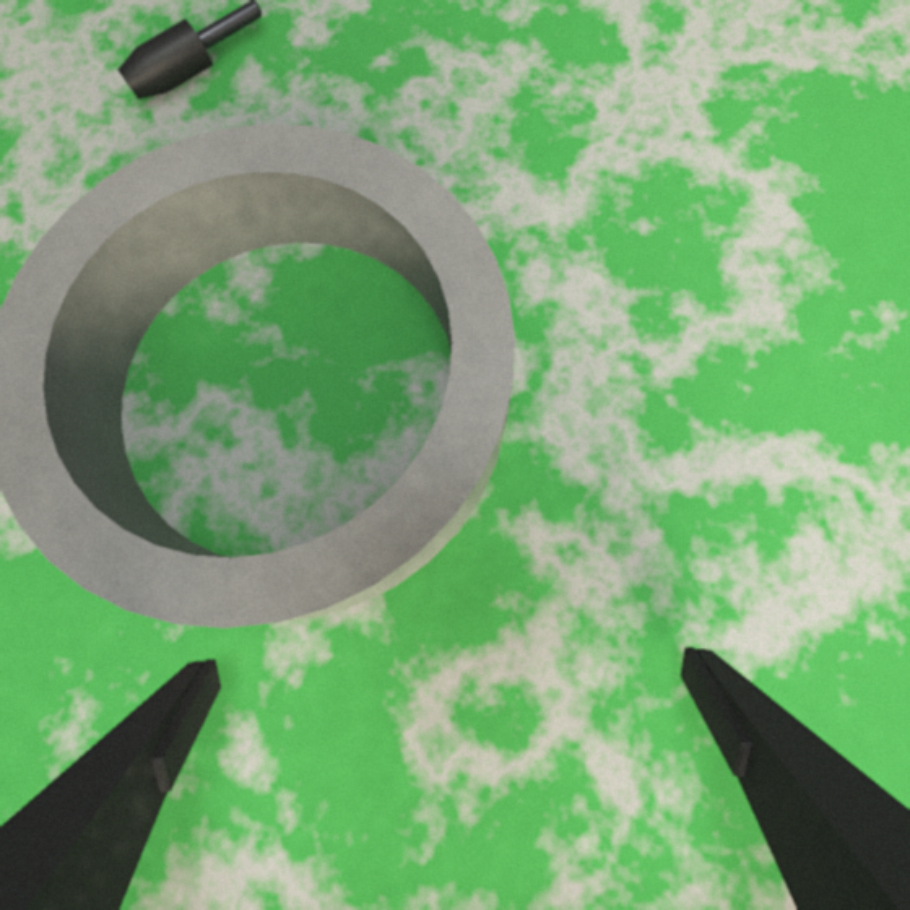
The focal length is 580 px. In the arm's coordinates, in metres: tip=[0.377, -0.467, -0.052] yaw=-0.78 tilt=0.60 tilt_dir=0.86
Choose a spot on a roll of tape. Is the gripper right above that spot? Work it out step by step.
Roll of tape: at (134, 275)
Where the gripper would land if it went straight down: (453, 661)
Offset right in the image ~ -0.066 m
Offset up in the image ~ 0.080 m
Image right, in the arm's axes = (cos(yaw), sin(yaw)) = (cos(-0.78), sin(-0.78)) = (0.711, -0.703)
Image up, in the arm's axes = (-sin(yaw), cos(yaw)) = (0.703, 0.711)
Move = offset right * image right + offset up * image up = -0.066 * (0.711, -0.703) + 0.080 * (0.703, 0.711) = (0.009, 0.103) m
New position = tip + move = (0.377, -0.467) + (0.009, 0.103) = (0.386, -0.364) m
Distance to move = sqrt(0.009**2 + 0.103**2) = 0.103 m
Lined up (within 0.02 m)? 0.103 >= 0.02, so no
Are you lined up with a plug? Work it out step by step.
Plug: at (181, 52)
Where the gripper would land if it went straight down: (453, 661)
Offset right in the image ~ -0.064 m
Offset up in the image ~ 0.144 m
Image right, in the arm's axes = (cos(yaw), sin(yaw)) = (cos(-0.78), sin(-0.78)) = (0.711, -0.703)
Image up, in the arm's axes = (-sin(yaw), cos(yaw)) = (0.703, 0.711)
Move = offset right * image right + offset up * image up = -0.064 * (0.711, -0.703) + 0.144 * (0.703, 0.711) = (0.056, 0.147) m
New position = tip + move = (0.377, -0.467) + (0.056, 0.147) = (0.433, -0.320) m
Distance to move = sqrt(0.056**2 + 0.147**2) = 0.157 m
Lined up (within 0.02 m)? 0.157 >= 0.02, so no
